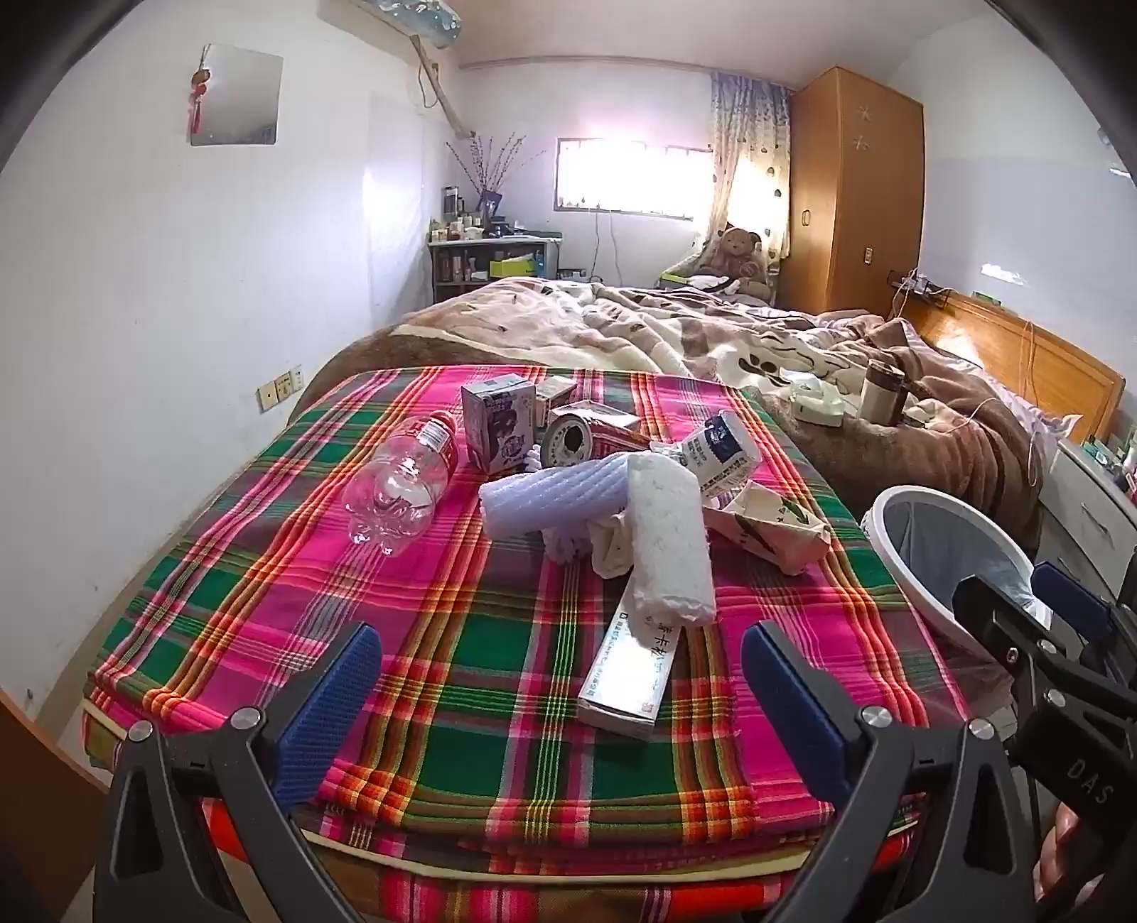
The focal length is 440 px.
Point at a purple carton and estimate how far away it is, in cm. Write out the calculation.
Position in the image: (497, 422)
Endpoints: (465, 428), (533, 423)
Apparent size = √((533 − 465)² + (428 − 423)²) = 68 px
Physical size ≈ 5.6 cm
Distance from the camera = focal length × physical size ÷ apparent size = 440 × 5.6 ÷ 68 = 36.2 cm
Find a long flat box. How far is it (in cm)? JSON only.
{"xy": [629, 664], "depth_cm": 19.0}
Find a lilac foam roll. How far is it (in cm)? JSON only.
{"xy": [551, 497], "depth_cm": 24.0}
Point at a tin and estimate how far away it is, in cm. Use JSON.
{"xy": [568, 441], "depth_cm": 28.4}
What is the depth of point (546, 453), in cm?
29.9
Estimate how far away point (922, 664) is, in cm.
19.6
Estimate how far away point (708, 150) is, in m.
1.957
